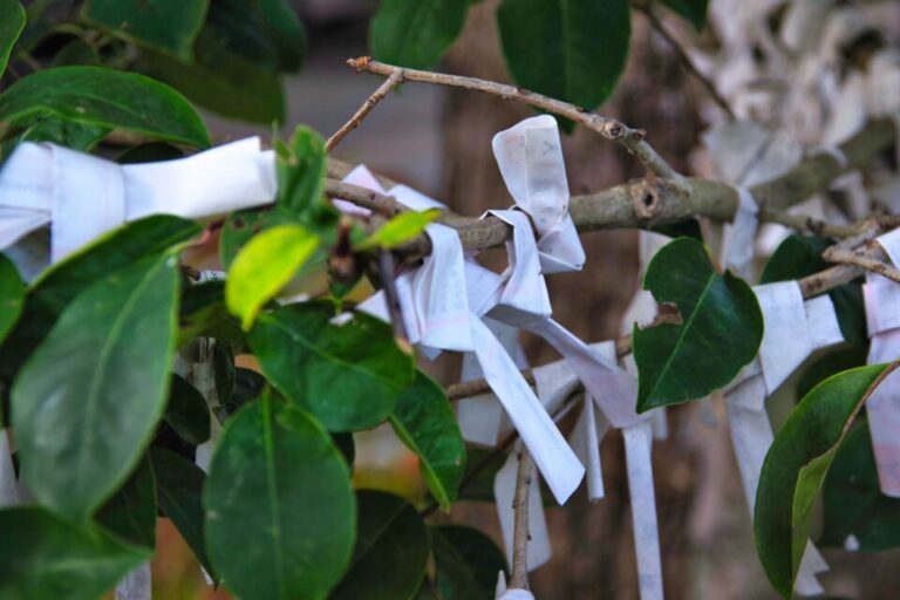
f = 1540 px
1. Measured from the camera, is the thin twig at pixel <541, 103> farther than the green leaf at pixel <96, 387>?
Yep
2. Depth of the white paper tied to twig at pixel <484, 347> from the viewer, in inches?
19.6 inches
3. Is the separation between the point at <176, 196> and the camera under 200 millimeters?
Nope
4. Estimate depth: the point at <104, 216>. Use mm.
455 millimeters
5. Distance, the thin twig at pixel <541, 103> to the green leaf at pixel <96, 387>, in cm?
20.3 centimeters
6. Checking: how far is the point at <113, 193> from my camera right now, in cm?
45.8 centimeters
